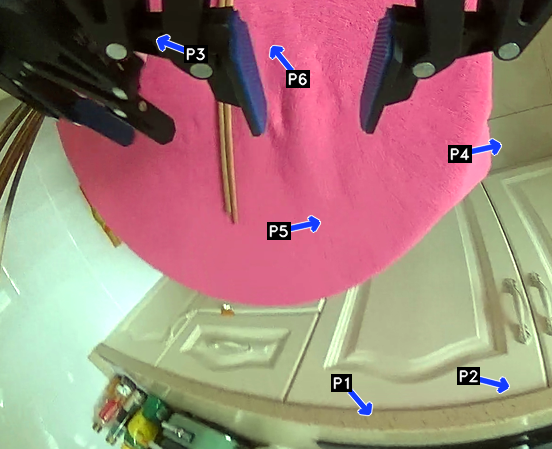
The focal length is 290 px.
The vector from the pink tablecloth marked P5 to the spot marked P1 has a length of 29.5 centimeters.
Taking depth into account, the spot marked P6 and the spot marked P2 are 46.6 centimeters apart.
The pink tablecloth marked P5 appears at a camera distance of 26.1 centimeters.
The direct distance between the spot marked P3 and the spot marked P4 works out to 97.9 centimeters.
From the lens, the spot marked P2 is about 24.9 centimeters away.
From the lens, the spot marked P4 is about 69.6 centimeters away.
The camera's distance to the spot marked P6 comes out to 19.2 centimeters.
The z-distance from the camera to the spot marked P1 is 33.9 centimeters.
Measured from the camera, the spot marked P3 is 6.5 centimeters away.
